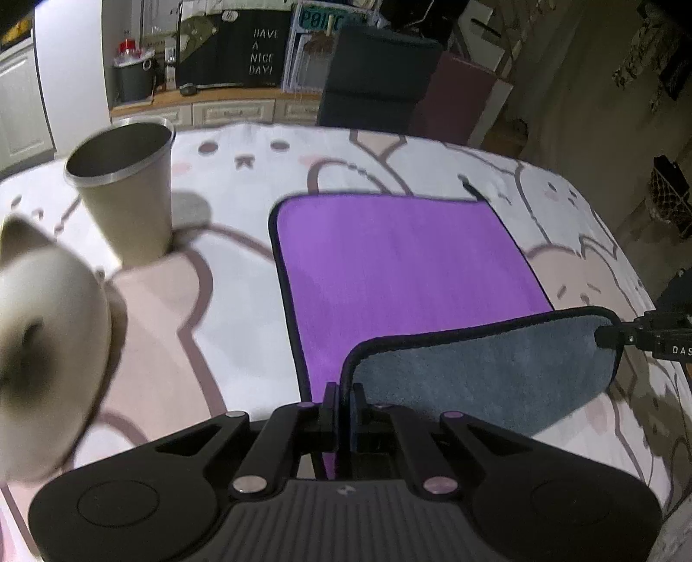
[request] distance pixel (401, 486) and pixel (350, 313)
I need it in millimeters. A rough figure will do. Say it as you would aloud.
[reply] One hundred ninety millimetres.
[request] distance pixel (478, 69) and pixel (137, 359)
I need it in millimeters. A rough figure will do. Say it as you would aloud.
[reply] Two thousand seventy-four millimetres.
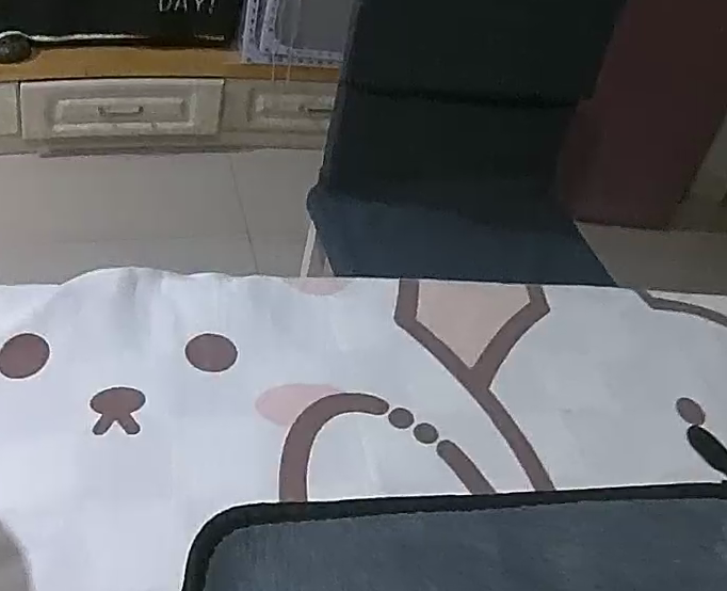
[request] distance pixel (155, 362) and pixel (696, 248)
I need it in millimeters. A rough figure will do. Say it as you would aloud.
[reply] Two thousand ninety-six millimetres.
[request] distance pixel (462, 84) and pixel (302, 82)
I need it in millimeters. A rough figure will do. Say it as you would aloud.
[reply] Nine hundred one millimetres.
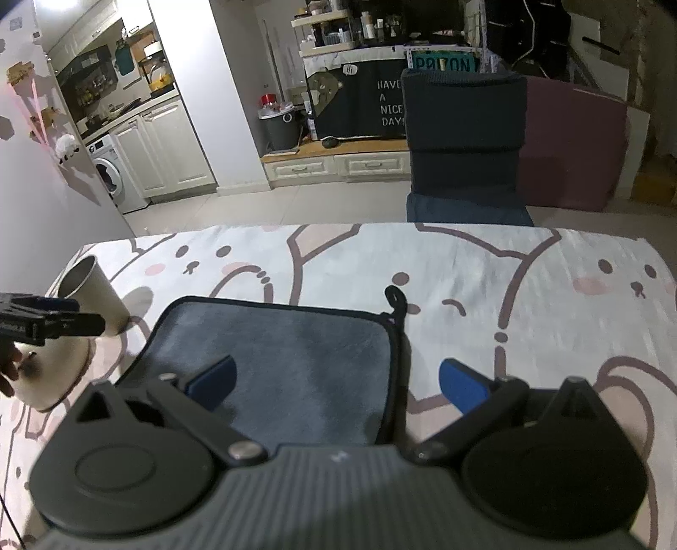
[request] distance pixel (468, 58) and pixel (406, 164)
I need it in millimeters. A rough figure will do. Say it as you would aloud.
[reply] Seven hundred sixty millimetres.
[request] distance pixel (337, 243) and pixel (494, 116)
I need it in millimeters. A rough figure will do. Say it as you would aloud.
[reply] Seven hundred eighteen millimetres.
